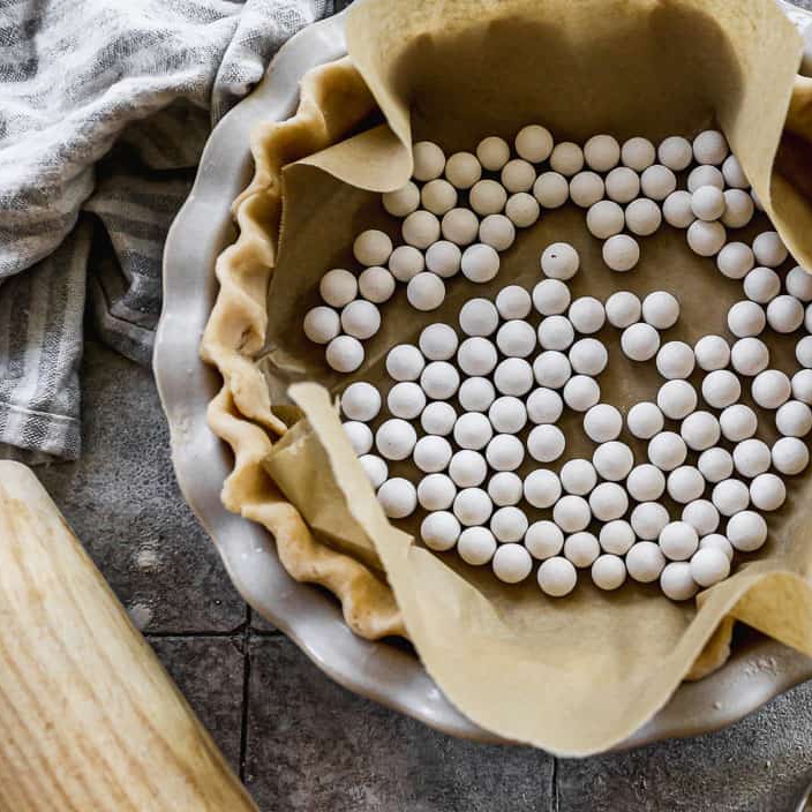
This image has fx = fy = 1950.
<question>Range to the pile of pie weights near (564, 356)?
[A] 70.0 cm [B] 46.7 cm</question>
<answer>[A] 70.0 cm</answer>
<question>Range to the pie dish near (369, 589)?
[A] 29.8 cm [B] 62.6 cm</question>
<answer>[B] 62.6 cm</answer>
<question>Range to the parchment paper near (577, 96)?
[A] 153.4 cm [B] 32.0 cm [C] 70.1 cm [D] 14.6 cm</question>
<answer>[C] 70.1 cm</answer>
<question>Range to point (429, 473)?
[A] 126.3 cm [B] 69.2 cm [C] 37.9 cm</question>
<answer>[B] 69.2 cm</answer>
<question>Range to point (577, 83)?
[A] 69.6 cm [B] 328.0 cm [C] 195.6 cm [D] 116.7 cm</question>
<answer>[A] 69.6 cm</answer>
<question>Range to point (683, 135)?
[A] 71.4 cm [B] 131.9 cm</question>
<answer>[A] 71.4 cm</answer>
